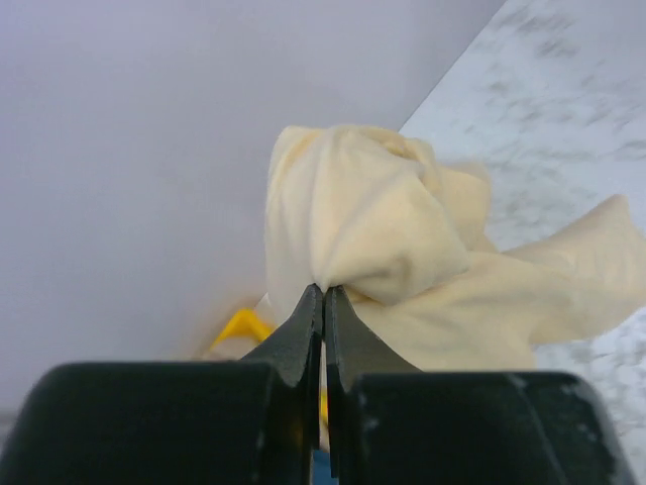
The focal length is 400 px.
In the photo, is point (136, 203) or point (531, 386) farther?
point (136, 203)

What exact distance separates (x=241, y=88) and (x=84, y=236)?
0.205 meters

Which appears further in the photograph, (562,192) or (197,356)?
(197,356)

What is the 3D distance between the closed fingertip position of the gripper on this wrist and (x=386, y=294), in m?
0.024

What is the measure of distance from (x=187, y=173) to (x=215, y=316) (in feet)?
0.862

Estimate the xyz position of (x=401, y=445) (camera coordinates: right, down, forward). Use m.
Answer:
(0.006, 0.015, 0.030)

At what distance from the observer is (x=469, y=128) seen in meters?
0.542

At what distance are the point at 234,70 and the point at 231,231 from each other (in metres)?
0.200

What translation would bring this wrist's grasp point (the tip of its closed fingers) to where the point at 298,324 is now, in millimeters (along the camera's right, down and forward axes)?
(-6, 2, -46)

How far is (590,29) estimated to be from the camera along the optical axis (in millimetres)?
499

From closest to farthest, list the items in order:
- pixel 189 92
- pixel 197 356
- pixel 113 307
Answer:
1. pixel 189 92
2. pixel 113 307
3. pixel 197 356

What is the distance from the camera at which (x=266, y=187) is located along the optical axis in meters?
0.485

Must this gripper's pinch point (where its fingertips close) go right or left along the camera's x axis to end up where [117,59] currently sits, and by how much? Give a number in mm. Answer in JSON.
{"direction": "left", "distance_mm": 158}

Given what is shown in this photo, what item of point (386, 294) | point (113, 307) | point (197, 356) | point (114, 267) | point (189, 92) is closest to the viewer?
point (386, 294)

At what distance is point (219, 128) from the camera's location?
0.390 m

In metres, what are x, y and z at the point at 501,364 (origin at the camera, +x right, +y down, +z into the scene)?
(0.084, 0.059, 0.192)

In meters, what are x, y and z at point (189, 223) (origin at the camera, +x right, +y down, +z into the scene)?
(-0.157, -0.023, 0.443)

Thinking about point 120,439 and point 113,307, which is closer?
point 120,439

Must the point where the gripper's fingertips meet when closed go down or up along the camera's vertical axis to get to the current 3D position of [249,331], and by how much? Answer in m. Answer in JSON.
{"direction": "down", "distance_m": 0.102}

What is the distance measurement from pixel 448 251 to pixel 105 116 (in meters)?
0.297

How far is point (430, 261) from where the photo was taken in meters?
0.152

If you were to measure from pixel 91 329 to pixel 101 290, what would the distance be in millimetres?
62

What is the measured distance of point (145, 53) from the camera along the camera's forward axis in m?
0.306

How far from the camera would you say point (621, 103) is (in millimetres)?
461

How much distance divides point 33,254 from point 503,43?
2.029 feet

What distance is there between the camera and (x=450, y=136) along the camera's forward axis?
0.552 m

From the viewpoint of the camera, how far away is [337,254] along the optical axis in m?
0.141
